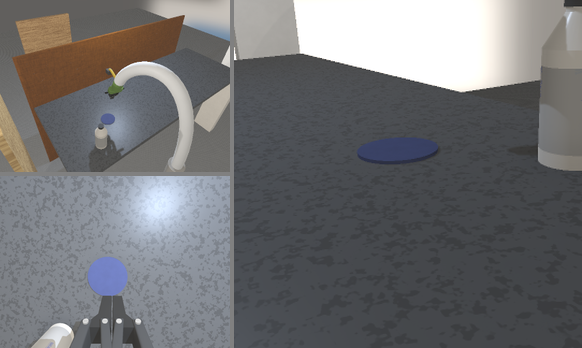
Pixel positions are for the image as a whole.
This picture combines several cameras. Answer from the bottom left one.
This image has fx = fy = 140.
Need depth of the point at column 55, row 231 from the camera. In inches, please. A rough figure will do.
The point at column 55, row 231 sits about 13 inches away.
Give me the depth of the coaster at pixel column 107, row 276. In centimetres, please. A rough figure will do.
It's about 32 centimetres away.
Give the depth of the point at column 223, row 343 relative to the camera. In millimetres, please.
That's 321 millimetres.
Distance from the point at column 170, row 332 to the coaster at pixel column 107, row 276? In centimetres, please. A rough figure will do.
The distance is about 20 centimetres.
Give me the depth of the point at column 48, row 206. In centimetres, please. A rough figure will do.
32 centimetres from the camera.
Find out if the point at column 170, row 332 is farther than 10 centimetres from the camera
yep
